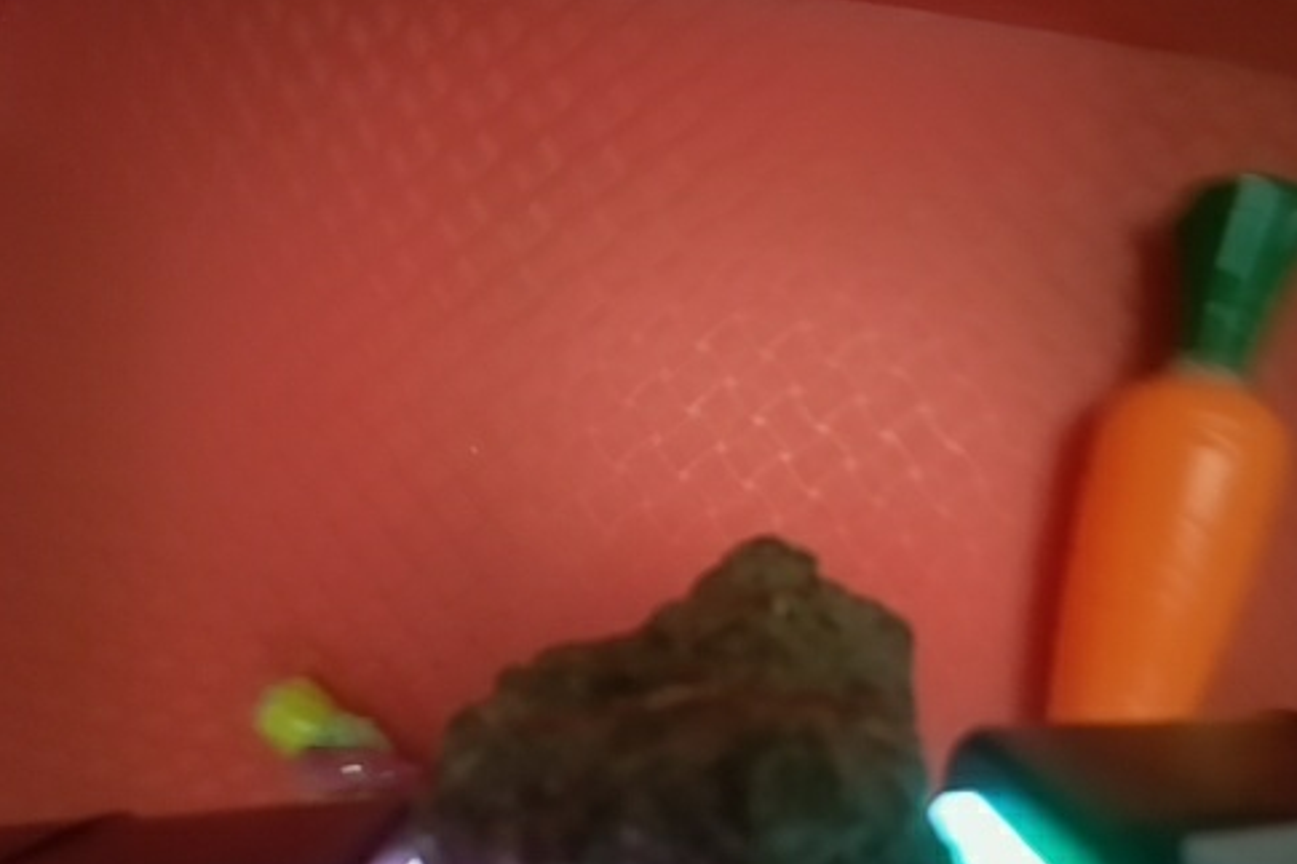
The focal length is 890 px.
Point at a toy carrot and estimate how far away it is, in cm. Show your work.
Pixel: (1191, 453)
Edges: (1097, 434), (1284, 477)
Size in the image = sqrt((1284 - 1097)^2 + (477 - 434)^2) = 192 px
True size: about 3.2 cm
Distance = focal length * true size / size in the image = 890 * 3.2 / 192 = 14.8 cm
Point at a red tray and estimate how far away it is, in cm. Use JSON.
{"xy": [389, 274], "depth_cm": 16.3}
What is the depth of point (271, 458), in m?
0.166
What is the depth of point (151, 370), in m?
0.166
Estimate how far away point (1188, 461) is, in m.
0.142
